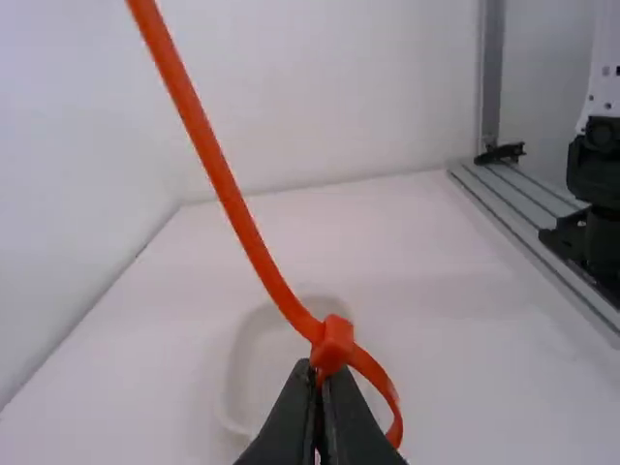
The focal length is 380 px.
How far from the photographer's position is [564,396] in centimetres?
33.4

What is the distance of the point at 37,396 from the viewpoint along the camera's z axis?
0.435 m

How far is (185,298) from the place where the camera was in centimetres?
57.7

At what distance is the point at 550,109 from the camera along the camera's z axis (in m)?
0.819

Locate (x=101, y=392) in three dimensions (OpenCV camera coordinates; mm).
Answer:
(-247, 178, 426)

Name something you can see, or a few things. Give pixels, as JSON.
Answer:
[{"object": "cable tie", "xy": [232, 207]}]

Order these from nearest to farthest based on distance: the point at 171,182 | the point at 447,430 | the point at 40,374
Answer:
the point at 447,430 < the point at 40,374 < the point at 171,182

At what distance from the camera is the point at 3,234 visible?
0.485 metres

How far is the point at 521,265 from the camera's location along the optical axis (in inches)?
20.43

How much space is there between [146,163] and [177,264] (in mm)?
317

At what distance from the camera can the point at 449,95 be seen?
0.860m

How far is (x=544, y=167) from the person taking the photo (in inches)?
34.32

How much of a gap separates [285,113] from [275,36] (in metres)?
0.163

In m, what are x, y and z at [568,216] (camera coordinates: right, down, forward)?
(0.349, -0.028, 0.524)

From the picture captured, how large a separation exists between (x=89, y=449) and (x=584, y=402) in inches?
17.99

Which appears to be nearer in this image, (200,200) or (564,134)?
(564,134)

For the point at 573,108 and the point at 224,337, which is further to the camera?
the point at 573,108

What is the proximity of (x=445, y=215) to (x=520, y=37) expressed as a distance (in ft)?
1.356
